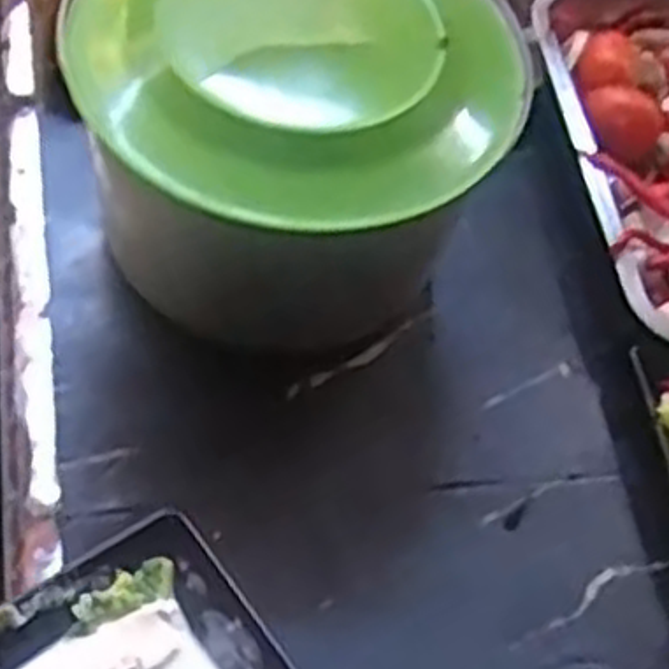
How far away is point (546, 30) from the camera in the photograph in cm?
79.2

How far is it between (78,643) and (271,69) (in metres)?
0.284

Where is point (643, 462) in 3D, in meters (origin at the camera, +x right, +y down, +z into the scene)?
(0.177, 0.075, 0.651)

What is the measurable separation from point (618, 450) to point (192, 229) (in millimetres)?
276

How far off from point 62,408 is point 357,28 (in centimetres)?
25.1

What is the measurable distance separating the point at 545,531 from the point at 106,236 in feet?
0.995

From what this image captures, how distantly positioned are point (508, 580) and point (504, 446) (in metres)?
0.082

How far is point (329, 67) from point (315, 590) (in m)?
0.261

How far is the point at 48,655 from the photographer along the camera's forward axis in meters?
0.469

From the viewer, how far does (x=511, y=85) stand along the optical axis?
0.572 m

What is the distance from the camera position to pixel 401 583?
0.587 metres

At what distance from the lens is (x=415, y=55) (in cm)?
57.2

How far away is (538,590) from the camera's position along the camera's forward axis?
591 millimetres

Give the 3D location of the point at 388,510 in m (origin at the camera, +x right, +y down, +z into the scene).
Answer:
(0.030, 0.097, 0.609)

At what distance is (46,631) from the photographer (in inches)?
18.54

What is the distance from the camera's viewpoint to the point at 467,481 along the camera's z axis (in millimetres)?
624

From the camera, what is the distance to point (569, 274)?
712 millimetres

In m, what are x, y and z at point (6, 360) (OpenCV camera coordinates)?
(-0.188, 0.015, 0.631)
